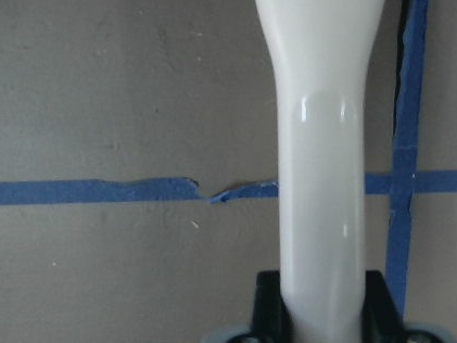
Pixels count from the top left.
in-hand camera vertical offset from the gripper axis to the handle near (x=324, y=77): 7.3 centimeters up
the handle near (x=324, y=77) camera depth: 12.7 centimeters
